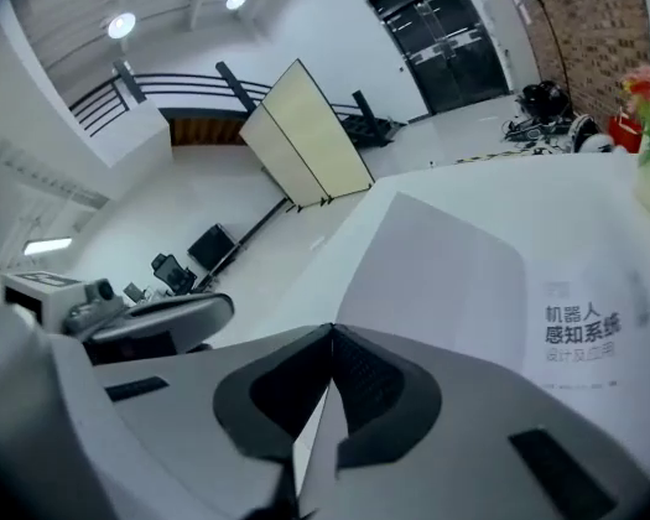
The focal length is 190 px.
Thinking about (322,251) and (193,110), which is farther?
(193,110)

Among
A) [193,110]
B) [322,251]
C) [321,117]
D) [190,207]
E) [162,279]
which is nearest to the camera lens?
[322,251]

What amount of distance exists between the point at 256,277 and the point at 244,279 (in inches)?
14.31

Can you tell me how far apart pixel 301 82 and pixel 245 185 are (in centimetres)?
296.3

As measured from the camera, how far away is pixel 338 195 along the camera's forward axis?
2734 mm

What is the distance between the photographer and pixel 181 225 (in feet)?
10.863

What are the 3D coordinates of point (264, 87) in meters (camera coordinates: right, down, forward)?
(-1.284, -3.403, 2.742)

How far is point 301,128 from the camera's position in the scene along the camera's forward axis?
6.737 feet

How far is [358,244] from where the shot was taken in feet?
1.264

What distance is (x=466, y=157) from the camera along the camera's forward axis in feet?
5.133

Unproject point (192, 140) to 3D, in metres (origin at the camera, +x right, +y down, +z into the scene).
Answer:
(-2.847, -2.413, 3.008)

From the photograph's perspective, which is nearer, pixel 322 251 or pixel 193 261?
pixel 322 251

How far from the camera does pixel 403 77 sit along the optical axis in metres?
2.865

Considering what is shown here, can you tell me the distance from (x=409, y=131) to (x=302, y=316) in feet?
14.942

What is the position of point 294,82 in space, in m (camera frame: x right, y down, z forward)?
(-0.384, -1.984, 1.553)

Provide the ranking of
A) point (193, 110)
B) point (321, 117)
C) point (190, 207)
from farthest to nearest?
1. point (190, 207)
2. point (193, 110)
3. point (321, 117)

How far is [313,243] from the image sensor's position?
7.437 feet

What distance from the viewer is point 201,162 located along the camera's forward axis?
10.909 ft

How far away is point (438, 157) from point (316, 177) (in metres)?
1.758

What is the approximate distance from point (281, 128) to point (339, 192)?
4.141ft

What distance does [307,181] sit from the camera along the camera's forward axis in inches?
111.66

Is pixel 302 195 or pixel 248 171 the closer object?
pixel 302 195

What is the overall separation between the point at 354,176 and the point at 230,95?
2840mm
